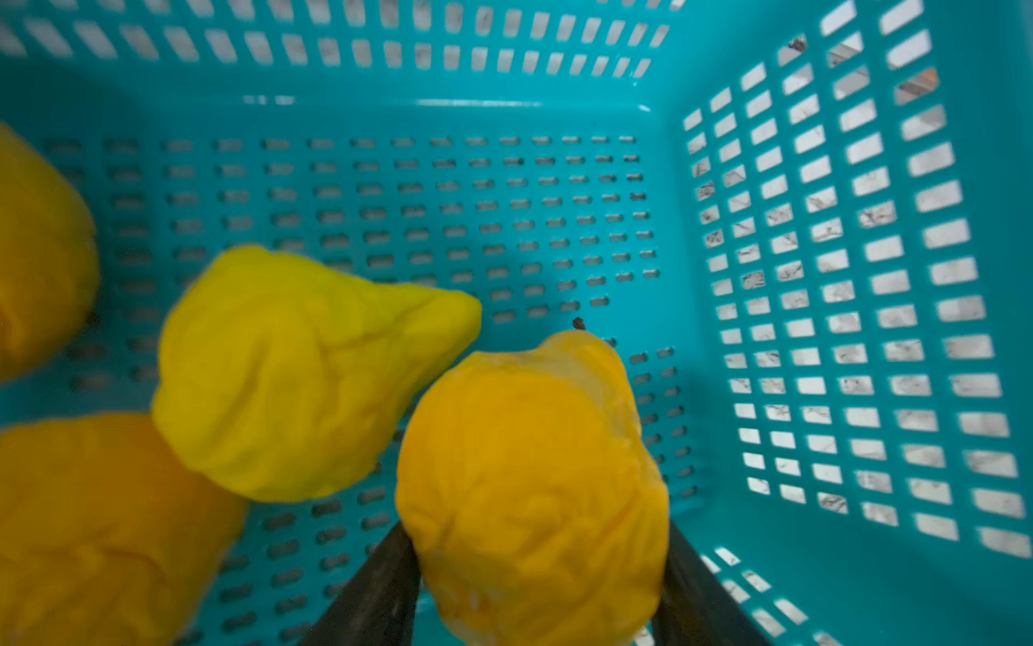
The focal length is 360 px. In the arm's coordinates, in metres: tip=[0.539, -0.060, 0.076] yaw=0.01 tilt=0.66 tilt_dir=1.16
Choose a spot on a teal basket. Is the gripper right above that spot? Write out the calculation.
Teal basket: pixel (740, 180)
Where the gripper would land: (480, 478)
Offset right in the picture ≈ 0.108 m
Offset up in the picture ≈ 0.118 m
Picture right, in the arm's axes = (cos(yaw), sin(yaw)) = (cos(0.01), sin(0.01)) = (1.000, 0.010)
Picture up, in the arm's axes = (-sin(yaw), cos(yaw)) = (-0.010, 1.000)
Move = offset right × picture right + offset up × picture up = 0.108 × (1.000, 0.010) + 0.118 × (-0.010, 1.000) = (0.107, 0.119) m
Target = tip + move = (0.539, -0.060) + (0.107, 0.119) = (0.646, 0.059) m
Distance to move = √(0.107² + 0.119²) = 0.160 m
Lined up (within 0.02 m)? 0.160 ≥ 0.02, so no
